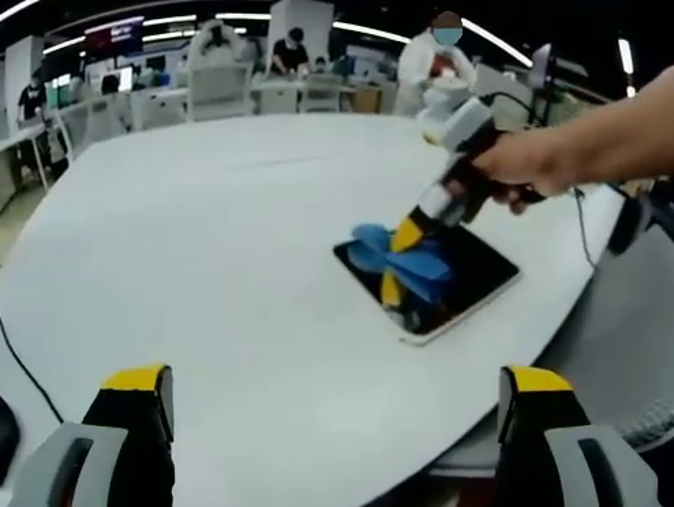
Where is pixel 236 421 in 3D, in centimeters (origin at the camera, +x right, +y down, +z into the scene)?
(-7.3, 12.6, 18.1)

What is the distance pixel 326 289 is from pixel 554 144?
274 millimetres

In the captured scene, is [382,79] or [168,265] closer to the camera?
[168,265]

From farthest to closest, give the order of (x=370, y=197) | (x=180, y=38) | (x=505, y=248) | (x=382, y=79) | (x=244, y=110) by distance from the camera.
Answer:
(x=382, y=79), (x=180, y=38), (x=244, y=110), (x=370, y=197), (x=505, y=248)

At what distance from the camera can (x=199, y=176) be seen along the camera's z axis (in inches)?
20.88

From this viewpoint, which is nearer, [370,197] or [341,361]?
[341,361]

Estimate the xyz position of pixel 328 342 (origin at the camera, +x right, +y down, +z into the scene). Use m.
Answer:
(-0.008, 0.080, 0.254)

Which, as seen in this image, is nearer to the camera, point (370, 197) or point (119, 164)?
point (370, 197)

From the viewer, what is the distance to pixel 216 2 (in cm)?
357.9

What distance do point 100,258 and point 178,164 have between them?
1.211 ft

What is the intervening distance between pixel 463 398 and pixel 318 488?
14.0cm

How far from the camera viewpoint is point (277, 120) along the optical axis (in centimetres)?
104.6

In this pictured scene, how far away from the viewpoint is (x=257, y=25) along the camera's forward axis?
438.6 cm

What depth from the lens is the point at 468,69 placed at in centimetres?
144.3

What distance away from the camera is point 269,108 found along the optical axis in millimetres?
2900

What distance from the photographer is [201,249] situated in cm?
34.3

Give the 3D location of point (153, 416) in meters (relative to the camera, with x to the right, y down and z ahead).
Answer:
(-0.055, 0.051, 0.065)

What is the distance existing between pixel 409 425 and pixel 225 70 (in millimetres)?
2234

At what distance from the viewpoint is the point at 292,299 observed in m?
0.292

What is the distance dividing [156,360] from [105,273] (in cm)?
16.3

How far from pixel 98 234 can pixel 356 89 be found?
4583mm

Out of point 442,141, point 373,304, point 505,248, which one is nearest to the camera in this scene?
point 442,141

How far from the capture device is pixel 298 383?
0.712 feet
